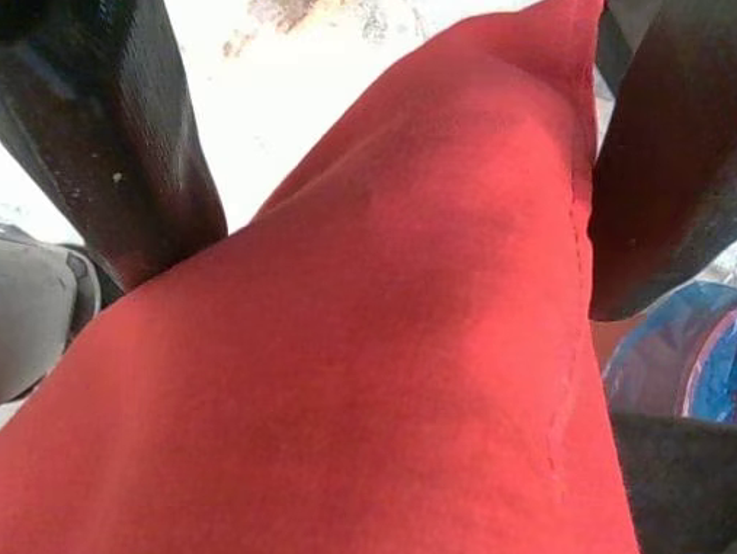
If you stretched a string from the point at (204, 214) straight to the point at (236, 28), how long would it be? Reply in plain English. The estimated distance from the point at (236, 28) to the point at (204, 214) is 64.6 centimetres.
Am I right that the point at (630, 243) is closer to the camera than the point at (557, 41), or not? Yes
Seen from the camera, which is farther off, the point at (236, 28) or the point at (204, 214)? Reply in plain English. Of the point at (236, 28) and the point at (204, 214), the more remote from the camera is the point at (236, 28).
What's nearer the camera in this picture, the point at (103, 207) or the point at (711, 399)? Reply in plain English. Of the two, the point at (103, 207) and the point at (711, 399), the one nearest the camera is the point at (103, 207).
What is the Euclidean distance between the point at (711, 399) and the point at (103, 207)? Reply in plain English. The direct distance between the point at (711, 399) and the point at (103, 207) works out to 67.5 centimetres.
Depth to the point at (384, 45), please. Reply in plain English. The point at (384, 45) has a depth from the camera of 71.9 centimetres.
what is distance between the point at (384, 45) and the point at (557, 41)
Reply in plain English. Going straight from the point at (384, 45) to the point at (557, 41) covers 66.9 centimetres.
